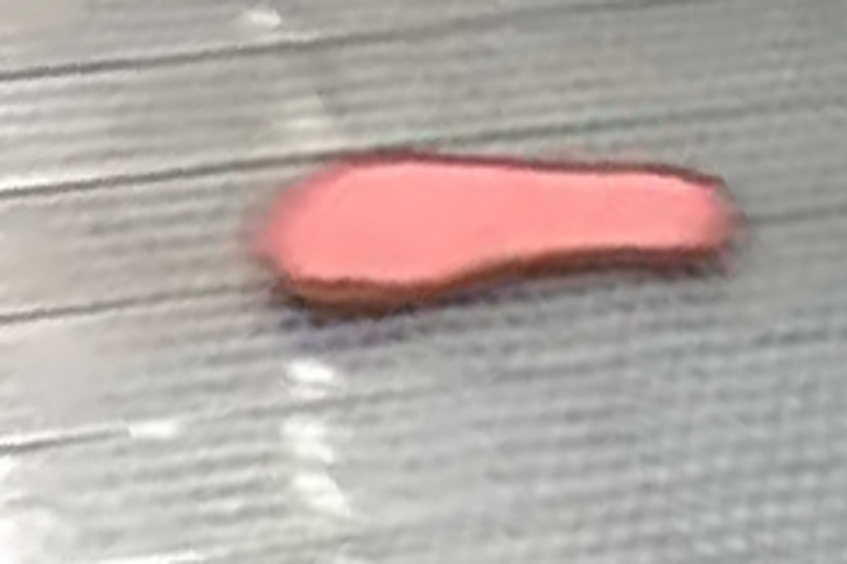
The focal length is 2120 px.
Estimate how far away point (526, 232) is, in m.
1.001
